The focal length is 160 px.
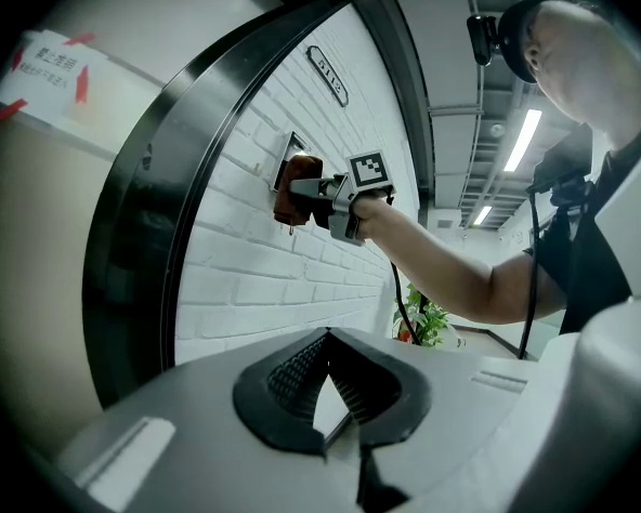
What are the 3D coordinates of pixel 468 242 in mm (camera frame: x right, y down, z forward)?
(5090, -428, 4423)

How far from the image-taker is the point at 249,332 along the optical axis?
0.325 m

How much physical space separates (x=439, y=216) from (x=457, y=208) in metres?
0.545

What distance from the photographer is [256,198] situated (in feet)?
0.998

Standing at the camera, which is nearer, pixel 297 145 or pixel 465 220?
pixel 297 145

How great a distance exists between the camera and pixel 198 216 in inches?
8.84

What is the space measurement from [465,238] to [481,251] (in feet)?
2.451

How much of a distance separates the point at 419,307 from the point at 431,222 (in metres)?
3.129

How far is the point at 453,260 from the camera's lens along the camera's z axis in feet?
0.641

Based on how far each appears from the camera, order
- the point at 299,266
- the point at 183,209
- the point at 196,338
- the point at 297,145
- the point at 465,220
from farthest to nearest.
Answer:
the point at 465,220 → the point at 299,266 → the point at 297,145 → the point at 196,338 → the point at 183,209

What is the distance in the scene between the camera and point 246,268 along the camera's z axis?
0.309 metres

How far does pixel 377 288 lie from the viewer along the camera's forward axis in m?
1.071

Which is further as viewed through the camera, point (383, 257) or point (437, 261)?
point (383, 257)

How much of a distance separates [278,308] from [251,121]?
1.380ft

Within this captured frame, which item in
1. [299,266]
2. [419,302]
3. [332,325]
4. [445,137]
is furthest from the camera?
[445,137]

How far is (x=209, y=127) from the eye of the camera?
0.568 ft

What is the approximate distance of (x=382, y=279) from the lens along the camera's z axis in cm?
116.1

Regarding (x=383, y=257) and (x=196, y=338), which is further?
(x=383, y=257)

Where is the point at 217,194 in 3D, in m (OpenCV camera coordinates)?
(-0.176, -0.104, 0.242)

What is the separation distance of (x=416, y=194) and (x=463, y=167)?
3.077 feet

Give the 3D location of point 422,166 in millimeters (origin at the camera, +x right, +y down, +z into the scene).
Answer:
(2041, -1812, 2663)

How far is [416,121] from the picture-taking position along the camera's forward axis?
175.5 cm

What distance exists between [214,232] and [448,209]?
4605 mm
